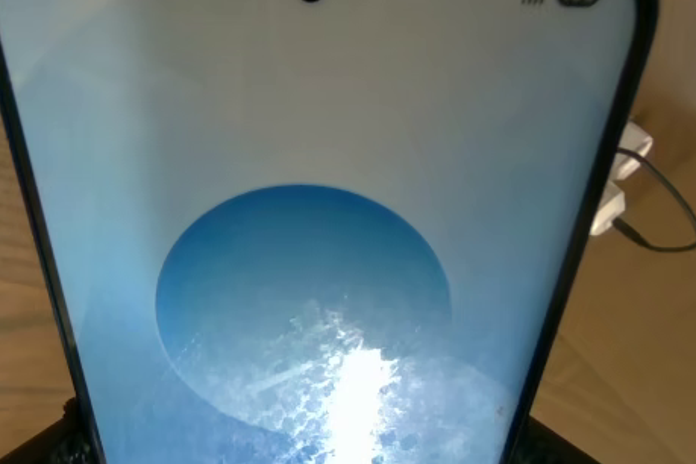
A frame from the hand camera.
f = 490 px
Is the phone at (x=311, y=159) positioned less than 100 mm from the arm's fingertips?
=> Yes.
